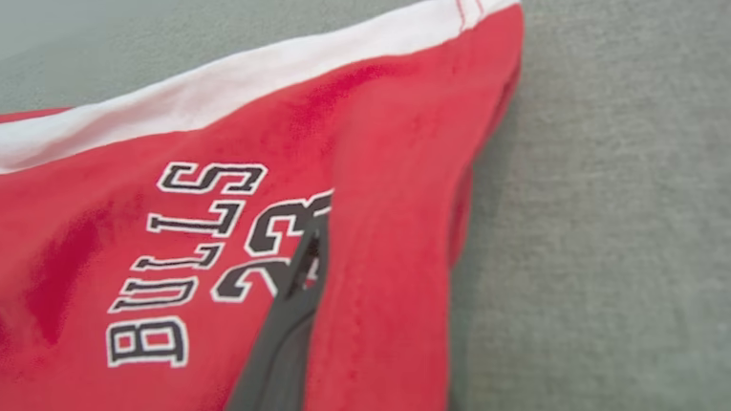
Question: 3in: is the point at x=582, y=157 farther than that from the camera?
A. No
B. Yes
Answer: B. Yes

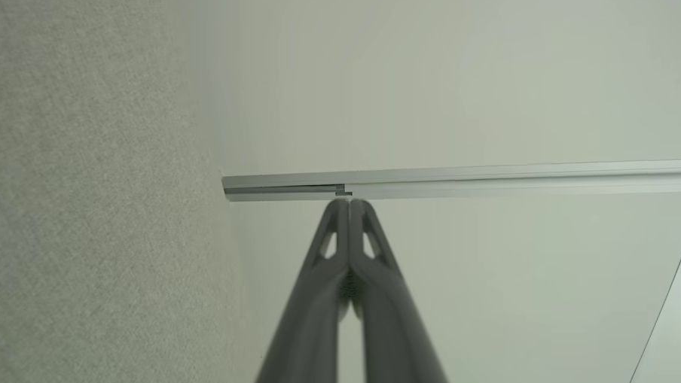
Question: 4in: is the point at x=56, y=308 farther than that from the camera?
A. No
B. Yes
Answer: B. Yes

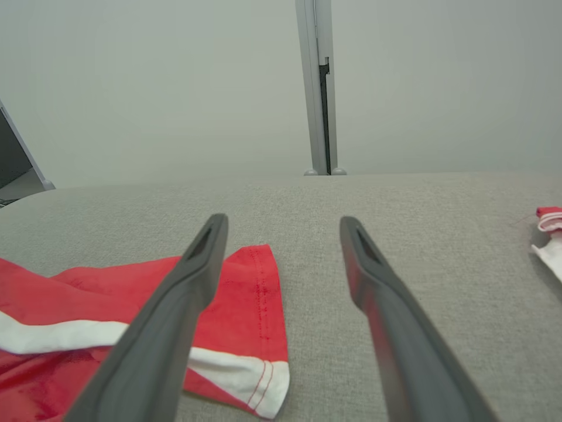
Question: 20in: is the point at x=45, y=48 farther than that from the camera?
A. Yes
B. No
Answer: A. Yes

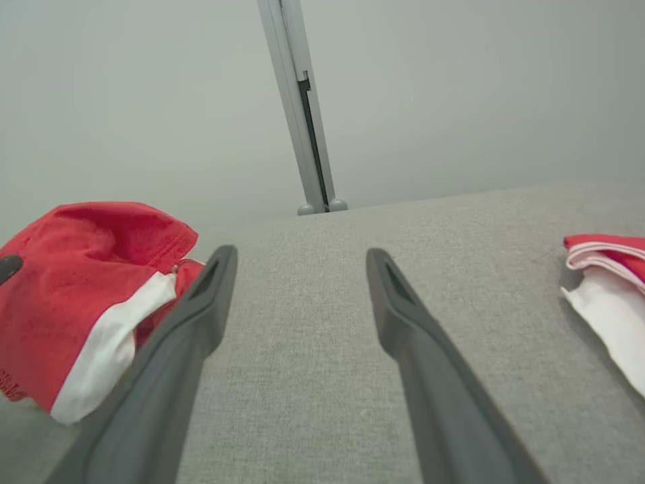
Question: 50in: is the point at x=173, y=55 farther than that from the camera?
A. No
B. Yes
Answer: A. No

